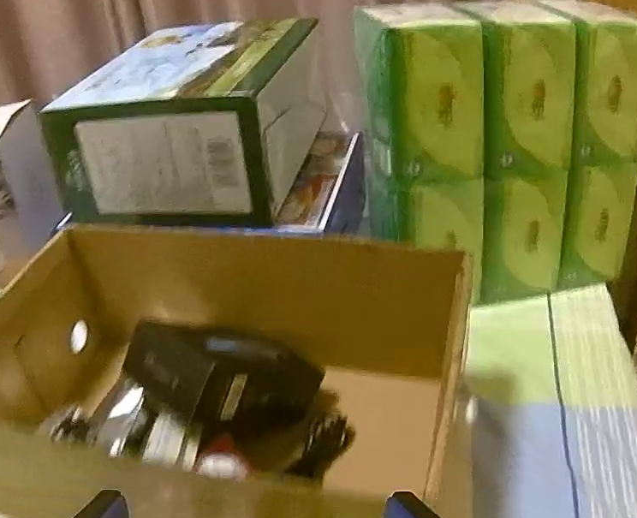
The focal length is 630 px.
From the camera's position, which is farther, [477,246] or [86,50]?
[86,50]

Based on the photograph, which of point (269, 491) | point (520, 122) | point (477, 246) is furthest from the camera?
point (477, 246)

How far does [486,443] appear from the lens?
45.1cm

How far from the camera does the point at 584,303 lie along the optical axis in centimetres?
58.0

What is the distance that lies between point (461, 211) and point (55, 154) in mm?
362

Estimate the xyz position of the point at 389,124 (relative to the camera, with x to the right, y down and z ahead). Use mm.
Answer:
(56, -105, 492)

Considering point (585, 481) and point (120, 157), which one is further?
point (120, 157)

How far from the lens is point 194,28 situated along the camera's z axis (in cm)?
71.1

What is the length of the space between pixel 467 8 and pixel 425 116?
111 mm

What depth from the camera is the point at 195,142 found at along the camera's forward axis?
0.52 metres

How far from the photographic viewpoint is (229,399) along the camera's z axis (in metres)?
0.40

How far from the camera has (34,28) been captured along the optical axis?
1.54 meters

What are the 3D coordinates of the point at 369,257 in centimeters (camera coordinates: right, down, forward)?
(3.6, -0.2, 45.3)

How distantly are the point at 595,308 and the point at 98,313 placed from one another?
465 millimetres

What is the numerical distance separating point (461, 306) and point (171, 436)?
0.21 metres

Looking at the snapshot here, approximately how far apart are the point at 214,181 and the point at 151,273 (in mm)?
94

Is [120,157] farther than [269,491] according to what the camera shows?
Yes

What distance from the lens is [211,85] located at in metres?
0.52

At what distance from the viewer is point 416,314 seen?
18.57 inches

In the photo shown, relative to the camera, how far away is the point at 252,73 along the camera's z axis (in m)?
0.53

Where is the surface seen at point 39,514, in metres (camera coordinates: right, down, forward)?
(-0.191, 0.172, 0.385)

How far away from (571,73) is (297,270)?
10.90 inches

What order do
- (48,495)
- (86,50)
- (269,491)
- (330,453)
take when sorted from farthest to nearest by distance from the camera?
1. (86,50)
2. (330,453)
3. (48,495)
4. (269,491)
